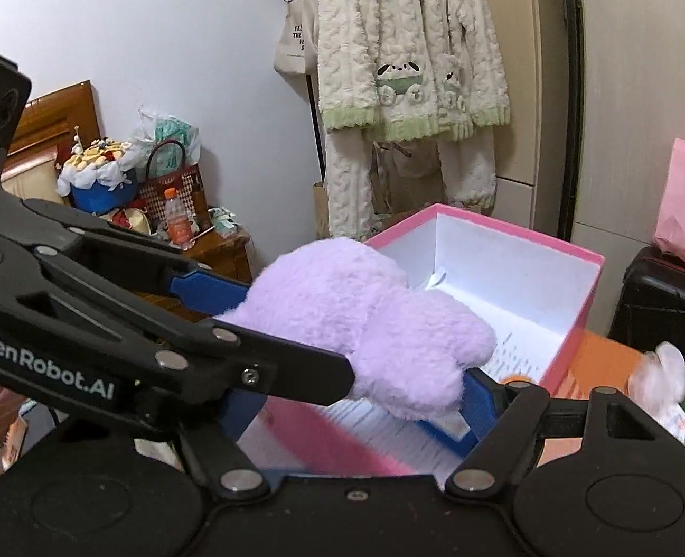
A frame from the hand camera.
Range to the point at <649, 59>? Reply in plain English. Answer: Depth: 59 centimeters.
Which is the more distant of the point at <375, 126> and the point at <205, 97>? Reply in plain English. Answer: That would be the point at <205, 97>.
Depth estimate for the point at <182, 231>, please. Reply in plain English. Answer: Roughly 100 centimeters.
